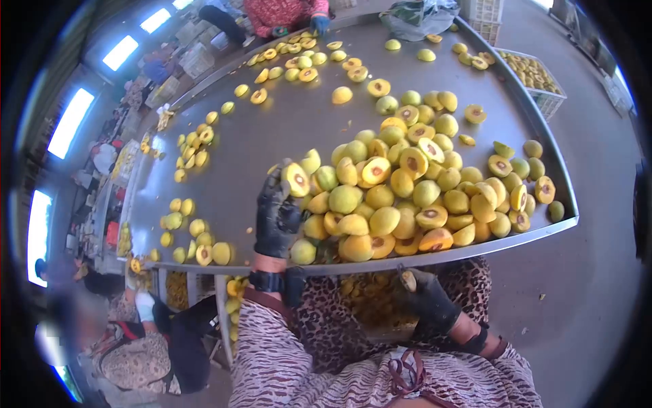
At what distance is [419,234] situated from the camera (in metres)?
0.406

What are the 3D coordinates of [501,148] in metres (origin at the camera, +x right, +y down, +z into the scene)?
(0.404, -0.148, 0.361)

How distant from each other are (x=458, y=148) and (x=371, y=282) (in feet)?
1.520

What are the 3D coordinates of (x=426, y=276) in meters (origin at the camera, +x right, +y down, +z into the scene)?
(0.159, 0.112, 0.316)

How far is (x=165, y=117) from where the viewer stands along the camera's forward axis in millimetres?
1016

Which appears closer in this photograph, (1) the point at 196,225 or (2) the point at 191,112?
(1) the point at 196,225

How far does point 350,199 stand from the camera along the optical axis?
1.414 feet

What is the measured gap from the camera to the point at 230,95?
2.626 ft

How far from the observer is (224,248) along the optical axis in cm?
54.5

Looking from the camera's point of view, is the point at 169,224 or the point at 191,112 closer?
the point at 169,224

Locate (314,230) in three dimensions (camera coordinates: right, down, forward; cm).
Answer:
(-4.0, 4.3, 45.6)

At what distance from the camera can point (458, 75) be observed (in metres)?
0.493

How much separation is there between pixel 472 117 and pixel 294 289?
23.47 inches

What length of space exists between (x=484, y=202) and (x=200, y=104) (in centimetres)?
131.8

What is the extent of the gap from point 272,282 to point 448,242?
0.324 meters

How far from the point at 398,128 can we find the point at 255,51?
3.088 ft

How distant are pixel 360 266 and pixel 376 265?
0.034m

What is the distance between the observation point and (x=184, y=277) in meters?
0.804

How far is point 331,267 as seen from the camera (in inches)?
16.30

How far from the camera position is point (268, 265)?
1.125 ft
